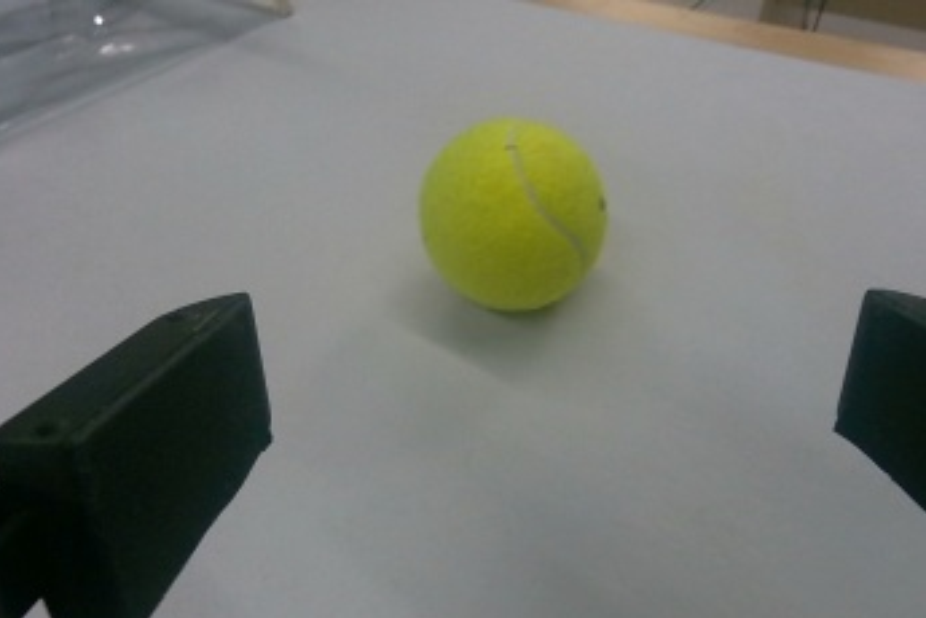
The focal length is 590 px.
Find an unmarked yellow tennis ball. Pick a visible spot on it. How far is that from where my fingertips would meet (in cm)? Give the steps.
Where the fingertips would meet: pixel (557, 356), depth ≈ 11.2 cm
Unmarked yellow tennis ball: pixel (513, 210), depth ≈ 17.6 cm
Forward = object depth − fingertip depth = 17.6 − 11.2 = 6.4 cm
Right of the fingertips ≈ -0.8 cm
Down from the fingertips ≈ -4.0 cm
Total distance = √(forward² + right² + down²) = √(6.4² + (-0.8)² + (-4.0)²) = 7.6 cm
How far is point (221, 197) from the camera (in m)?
0.278
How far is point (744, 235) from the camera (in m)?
0.245
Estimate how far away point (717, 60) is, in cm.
36.0
